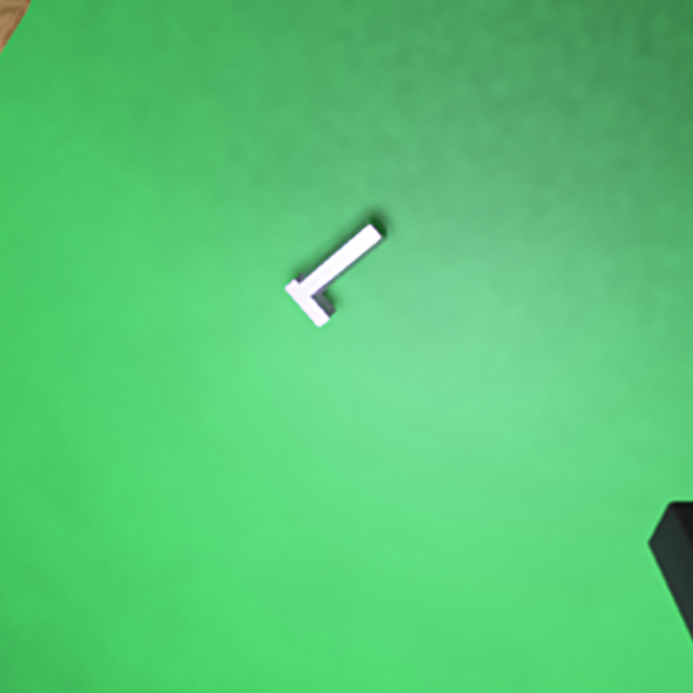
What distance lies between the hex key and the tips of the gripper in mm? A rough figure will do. 118 mm.
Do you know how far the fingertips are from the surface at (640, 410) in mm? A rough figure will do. 143 mm.
